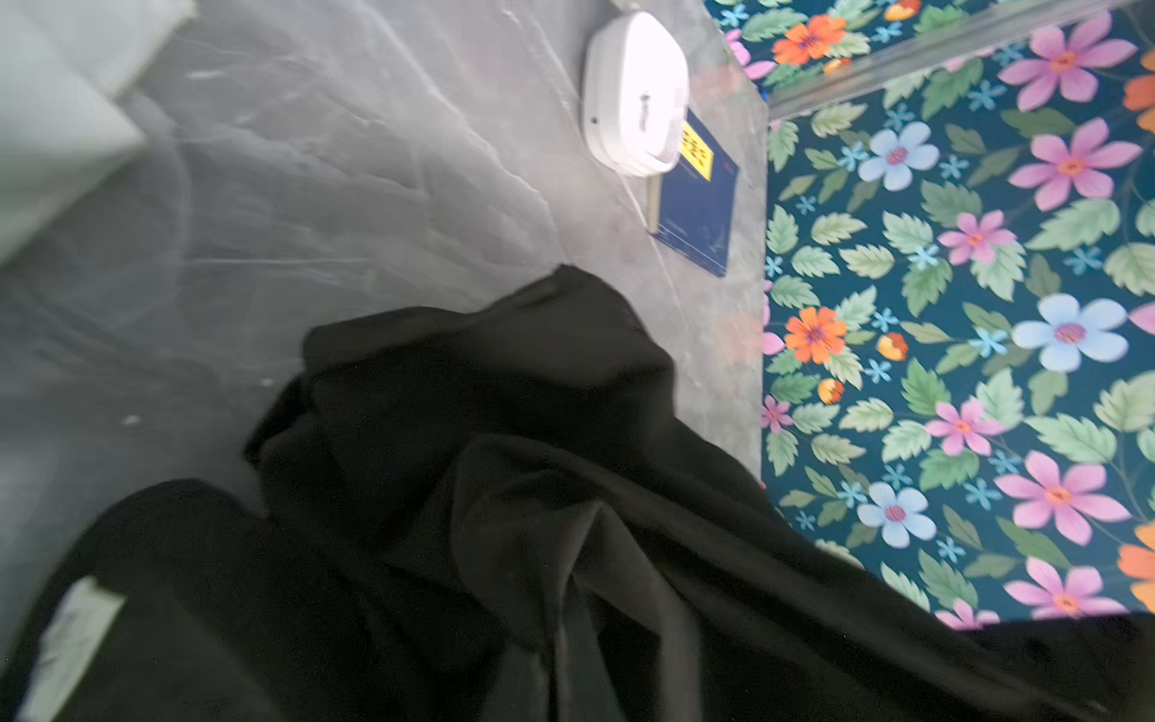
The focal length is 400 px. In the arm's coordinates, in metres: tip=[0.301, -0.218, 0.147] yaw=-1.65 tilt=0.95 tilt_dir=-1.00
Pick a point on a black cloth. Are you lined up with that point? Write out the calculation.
Black cloth: at (575, 625)
Going straight down, the gripper lands at: (328, 496)
Gap right in the picture ≈ -0.012 m (as if seen from straight overhead; perspective puts the point's pixel right of the landing spot)
Gap up in the picture ≈ 0.005 m (as if seen from straight overhead; perspective puts the point's pixel below the landing spot)
Picture right, in the arm's axes = (cos(yaw), sin(yaw)) = (cos(-1.65), sin(-1.65)) = (-0.079, -0.997)
Picture up, in the arm's axes = (-sin(yaw), cos(yaw)) = (0.997, -0.079)
Move = gap right × picture right + gap up × picture up = -0.012 × (-0.079, -0.997) + 0.005 × (0.997, -0.079) = (0.006, 0.012) m
Goal = tip + move = (0.301, -0.218) + (0.006, 0.012) = (0.307, -0.206) m
Length of the move = √(0.006² + 0.012²) = 0.013 m
Lined up (within 0.02 m)? 0.013 < 0.02, so yes
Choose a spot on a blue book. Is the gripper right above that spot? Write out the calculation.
Blue book: at (692, 194)
Going straight down, the gripper lands at: (328, 496)
Gap right in the picture ≈ 0.348 m
Gap up in the picture ≈ 0.240 m
Picture right, in the arm's axes = (cos(yaw), sin(yaw)) = (cos(-1.65), sin(-1.65)) = (-0.079, -0.997)
Picture up, in the arm's axes = (-sin(yaw), cos(yaw)) = (0.997, -0.079)
Move = gap right × picture right + gap up × picture up = 0.348 × (-0.079, -0.997) + 0.240 × (0.997, -0.079) = (0.212, -0.366) m
Goal = tip + move = (0.301, -0.218) + (0.212, -0.366) = (0.513, -0.584) m
Length of the move = √(0.212² + (-0.366)²) = 0.423 m
Lined up (within 0.02 m)? 0.423 ≥ 0.02, so no
